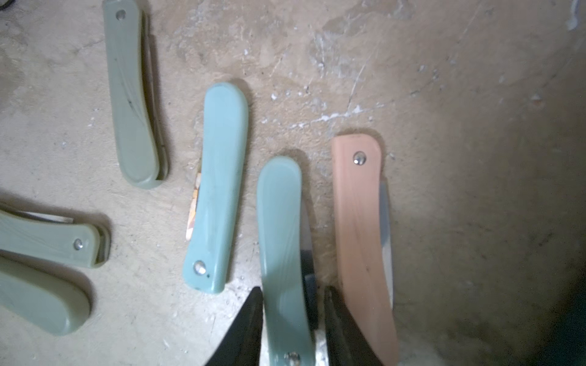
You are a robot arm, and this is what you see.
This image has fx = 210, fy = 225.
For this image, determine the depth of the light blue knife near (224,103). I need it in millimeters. It's 102 millimeters away.
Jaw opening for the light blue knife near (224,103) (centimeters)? Looks like 2.0 centimeters.
